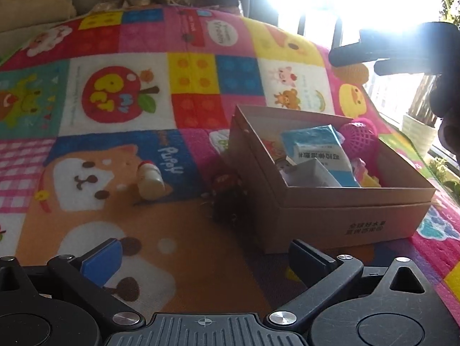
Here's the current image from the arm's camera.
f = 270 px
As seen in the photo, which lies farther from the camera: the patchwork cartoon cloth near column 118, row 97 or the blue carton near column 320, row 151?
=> the patchwork cartoon cloth
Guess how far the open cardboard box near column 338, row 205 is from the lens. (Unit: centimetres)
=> around 19.5 cm
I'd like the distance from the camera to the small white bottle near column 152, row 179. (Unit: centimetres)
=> around 26.0 cm
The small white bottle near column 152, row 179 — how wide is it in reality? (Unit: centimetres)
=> around 2.6 cm
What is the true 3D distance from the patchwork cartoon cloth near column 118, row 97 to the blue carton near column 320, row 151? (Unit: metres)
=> around 0.360 m
